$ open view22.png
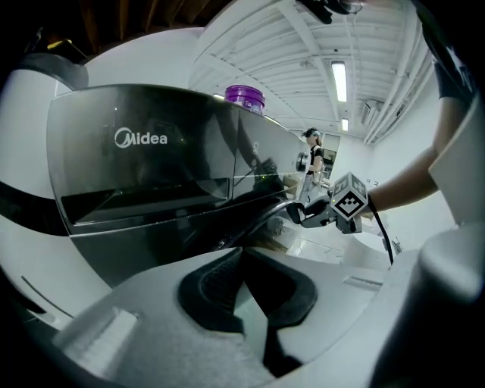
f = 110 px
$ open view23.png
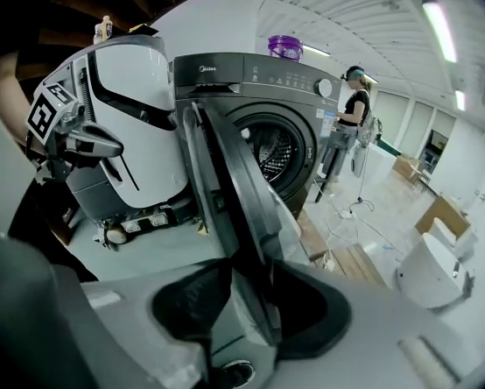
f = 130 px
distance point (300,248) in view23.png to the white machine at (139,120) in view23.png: 104.1 cm
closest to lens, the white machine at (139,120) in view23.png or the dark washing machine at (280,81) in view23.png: the dark washing machine
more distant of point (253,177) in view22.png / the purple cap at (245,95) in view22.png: the purple cap at (245,95) in view22.png
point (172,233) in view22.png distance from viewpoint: 11.9 cm
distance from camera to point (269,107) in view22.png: 359.3 cm
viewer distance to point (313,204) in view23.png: 141.8 cm
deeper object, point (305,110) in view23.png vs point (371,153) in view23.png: point (371,153) in view23.png
